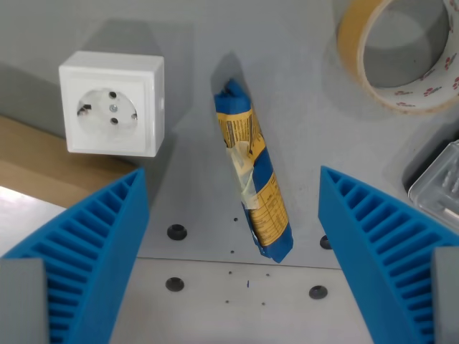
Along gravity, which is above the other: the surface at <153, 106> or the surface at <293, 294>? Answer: The surface at <153, 106>.
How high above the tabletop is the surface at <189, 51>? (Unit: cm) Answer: About 0.0 cm.
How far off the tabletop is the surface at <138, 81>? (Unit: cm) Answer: About 4.6 cm.
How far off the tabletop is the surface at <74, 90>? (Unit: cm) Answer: About 4.5 cm.
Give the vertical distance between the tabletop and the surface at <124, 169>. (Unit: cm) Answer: About 1.6 cm.
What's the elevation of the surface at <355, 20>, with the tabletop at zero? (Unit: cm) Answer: About 2.7 cm.
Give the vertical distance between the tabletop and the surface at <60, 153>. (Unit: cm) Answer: About 2.6 cm.
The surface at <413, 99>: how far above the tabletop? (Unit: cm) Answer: About 3.1 cm.
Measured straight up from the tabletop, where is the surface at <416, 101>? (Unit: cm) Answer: About 3.6 cm.
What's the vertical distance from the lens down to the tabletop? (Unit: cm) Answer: About 32.5 cm.
